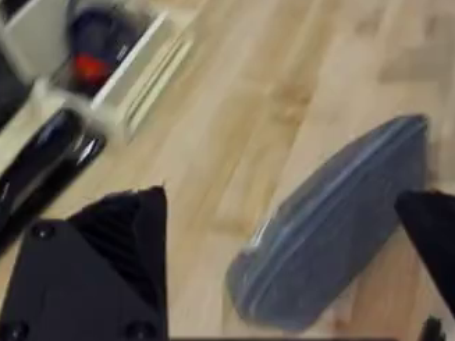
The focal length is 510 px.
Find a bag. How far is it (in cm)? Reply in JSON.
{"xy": [331, 227], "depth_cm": 37.0}
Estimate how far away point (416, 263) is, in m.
0.433
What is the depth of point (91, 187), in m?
0.519
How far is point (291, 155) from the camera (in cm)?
52.1
